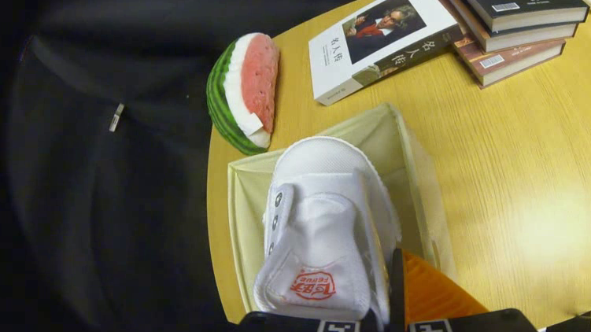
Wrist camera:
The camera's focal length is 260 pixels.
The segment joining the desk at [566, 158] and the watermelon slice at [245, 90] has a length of 52.4cm.
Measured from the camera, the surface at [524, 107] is 24.4cm away.
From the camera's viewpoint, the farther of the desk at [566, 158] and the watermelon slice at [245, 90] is the watermelon slice.
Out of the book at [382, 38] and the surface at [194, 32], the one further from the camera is the surface at [194, 32].
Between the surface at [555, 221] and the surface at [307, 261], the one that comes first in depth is the surface at [307, 261].
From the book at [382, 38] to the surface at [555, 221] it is 40.3cm.
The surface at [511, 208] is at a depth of 23.6cm.
